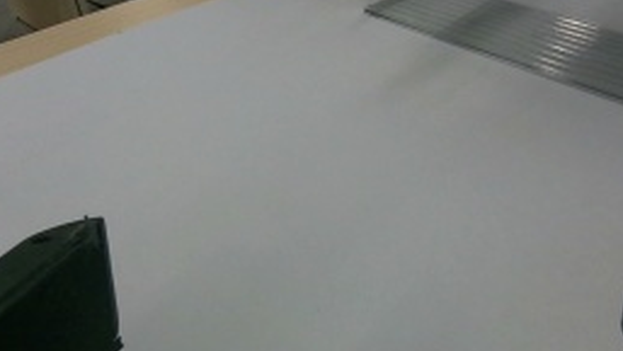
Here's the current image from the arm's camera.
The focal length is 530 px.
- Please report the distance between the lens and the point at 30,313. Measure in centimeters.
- It's about 6.5 cm away.
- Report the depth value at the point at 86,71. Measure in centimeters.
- About 35.1 cm from the camera.
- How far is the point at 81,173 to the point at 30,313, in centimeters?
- That's roughly 22.1 cm.
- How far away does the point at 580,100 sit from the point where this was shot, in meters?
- The camera is 0.323 m from the point at 580,100.
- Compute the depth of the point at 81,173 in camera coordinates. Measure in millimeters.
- Its depth is about 270 mm.
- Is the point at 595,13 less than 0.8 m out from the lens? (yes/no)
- Yes.
